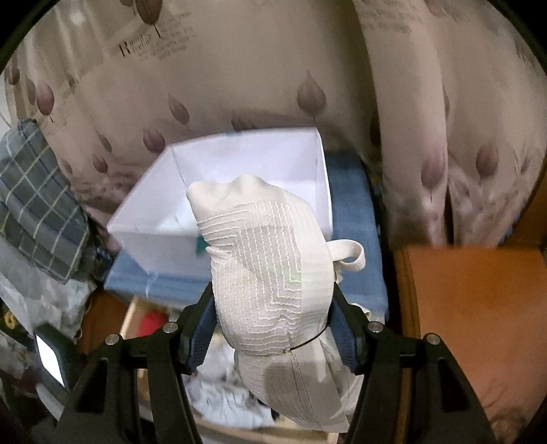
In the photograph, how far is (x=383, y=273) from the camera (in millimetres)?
271

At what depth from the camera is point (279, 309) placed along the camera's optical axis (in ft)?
0.274

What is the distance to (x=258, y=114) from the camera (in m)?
0.360

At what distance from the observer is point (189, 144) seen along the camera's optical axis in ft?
1.185

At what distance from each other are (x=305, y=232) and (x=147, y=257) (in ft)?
0.862

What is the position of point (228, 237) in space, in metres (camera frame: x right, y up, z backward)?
(-0.020, -0.003, -0.092)

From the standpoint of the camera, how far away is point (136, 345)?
6.3 cm

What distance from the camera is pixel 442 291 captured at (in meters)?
0.197

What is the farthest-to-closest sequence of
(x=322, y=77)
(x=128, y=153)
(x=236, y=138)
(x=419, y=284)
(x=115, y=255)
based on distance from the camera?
1. (x=115, y=255)
2. (x=128, y=153)
3. (x=236, y=138)
4. (x=322, y=77)
5. (x=419, y=284)

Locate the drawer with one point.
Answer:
(239, 425)

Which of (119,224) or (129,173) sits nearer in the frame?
(119,224)

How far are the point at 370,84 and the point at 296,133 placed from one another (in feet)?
0.527

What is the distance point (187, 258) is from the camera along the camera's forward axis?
24.4 centimetres

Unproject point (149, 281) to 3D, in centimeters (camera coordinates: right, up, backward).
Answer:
(-19.8, -8.0, -29.0)

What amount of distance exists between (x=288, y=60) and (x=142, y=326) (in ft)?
1.793

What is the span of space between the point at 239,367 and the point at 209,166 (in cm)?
38.5

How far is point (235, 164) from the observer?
1.285ft

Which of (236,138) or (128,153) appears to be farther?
(128,153)
